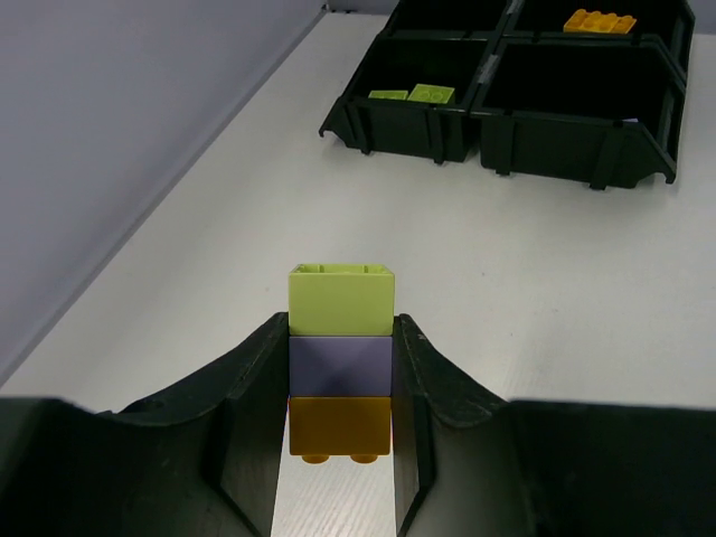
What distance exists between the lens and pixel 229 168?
560 mm

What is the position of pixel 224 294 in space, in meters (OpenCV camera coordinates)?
(-0.134, 0.020, 0.454)

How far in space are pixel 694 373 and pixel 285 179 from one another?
1.422 feet

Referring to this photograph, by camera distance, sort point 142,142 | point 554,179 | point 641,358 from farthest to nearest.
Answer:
point 142,142 > point 554,179 > point 641,358

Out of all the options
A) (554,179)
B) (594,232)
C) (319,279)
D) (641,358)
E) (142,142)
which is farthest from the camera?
(142,142)

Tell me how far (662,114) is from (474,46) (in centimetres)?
19.2

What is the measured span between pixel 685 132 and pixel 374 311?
0.469 metres

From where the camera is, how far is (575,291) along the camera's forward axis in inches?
14.52

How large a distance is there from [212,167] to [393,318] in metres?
0.499

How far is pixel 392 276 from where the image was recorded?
0.413ft

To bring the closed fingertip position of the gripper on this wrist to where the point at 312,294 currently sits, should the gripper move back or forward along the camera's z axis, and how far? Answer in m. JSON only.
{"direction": "back", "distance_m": 0.024}

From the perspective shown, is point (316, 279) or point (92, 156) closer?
point (316, 279)

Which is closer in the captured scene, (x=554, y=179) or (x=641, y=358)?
(x=641, y=358)

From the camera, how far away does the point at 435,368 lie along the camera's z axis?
96mm

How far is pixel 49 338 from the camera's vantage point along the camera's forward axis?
0.479 m

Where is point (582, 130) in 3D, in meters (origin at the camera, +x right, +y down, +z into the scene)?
(0.195, -0.124, 0.369)

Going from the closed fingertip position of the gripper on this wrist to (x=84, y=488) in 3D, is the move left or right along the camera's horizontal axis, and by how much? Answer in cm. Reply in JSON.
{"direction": "left", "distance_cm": 2.1}

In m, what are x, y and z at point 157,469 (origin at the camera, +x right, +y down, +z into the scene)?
(-0.024, 0.023, 0.052)

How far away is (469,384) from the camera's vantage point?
3.46 inches

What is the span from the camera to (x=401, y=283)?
41.2 centimetres

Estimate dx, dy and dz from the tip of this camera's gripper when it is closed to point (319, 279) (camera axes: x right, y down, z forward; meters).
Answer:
(-0.004, -0.016, -0.024)

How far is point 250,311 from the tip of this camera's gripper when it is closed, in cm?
30.3

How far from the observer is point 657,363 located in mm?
325

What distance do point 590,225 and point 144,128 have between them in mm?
524

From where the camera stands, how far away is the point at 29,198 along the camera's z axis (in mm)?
463

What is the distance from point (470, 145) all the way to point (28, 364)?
53.7 centimetres

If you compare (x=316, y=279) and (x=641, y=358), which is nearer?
(x=316, y=279)
